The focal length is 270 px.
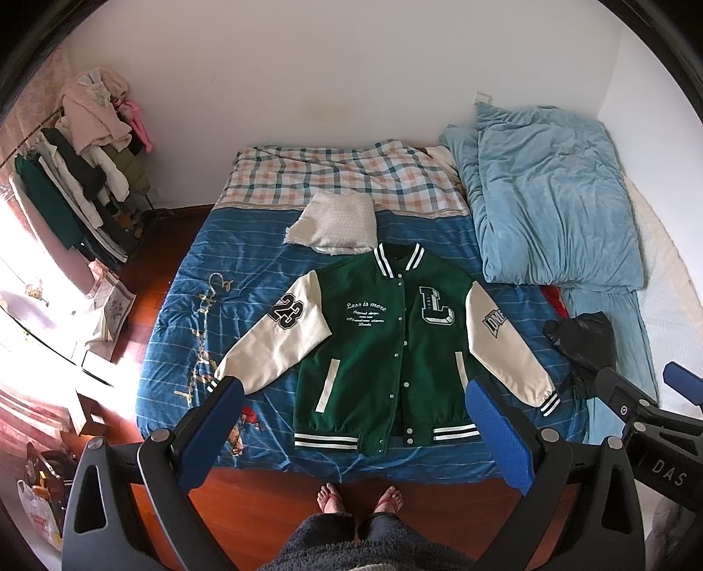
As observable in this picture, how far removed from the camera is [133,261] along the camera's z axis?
153.1 cm

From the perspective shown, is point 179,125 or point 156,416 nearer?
point 156,416

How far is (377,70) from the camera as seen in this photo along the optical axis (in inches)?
38.69

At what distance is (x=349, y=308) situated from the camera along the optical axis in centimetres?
87.6

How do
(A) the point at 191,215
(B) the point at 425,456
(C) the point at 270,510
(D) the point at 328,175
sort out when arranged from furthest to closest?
1. (A) the point at 191,215
2. (D) the point at 328,175
3. (C) the point at 270,510
4. (B) the point at 425,456

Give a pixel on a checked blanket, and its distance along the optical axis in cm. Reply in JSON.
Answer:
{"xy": [347, 175], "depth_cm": 124.7}

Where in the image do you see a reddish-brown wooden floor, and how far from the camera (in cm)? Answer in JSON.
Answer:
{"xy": [273, 492], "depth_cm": 92.0}

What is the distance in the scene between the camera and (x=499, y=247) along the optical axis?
87.0 centimetres

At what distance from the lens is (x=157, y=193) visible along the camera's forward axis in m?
1.597

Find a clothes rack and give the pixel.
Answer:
(79,175)

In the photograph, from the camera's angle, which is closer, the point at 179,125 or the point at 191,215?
the point at 179,125

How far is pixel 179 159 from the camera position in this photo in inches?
54.28

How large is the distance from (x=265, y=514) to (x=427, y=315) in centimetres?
109.5

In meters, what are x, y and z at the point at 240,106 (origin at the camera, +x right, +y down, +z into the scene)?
(-0.627, -1.060, 1.131)

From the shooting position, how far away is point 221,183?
1.594m

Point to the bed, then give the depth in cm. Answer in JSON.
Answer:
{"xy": [210, 307], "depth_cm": 85.6}

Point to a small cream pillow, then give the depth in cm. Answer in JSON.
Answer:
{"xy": [334, 223], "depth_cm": 99.6}

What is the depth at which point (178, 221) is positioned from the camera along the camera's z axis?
1724 millimetres

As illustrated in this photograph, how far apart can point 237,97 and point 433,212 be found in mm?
1223

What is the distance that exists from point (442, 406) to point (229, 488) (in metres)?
1.010

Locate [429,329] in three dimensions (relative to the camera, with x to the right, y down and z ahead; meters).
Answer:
(0.236, 0.101, 0.823)

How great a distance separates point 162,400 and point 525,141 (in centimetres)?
186.1
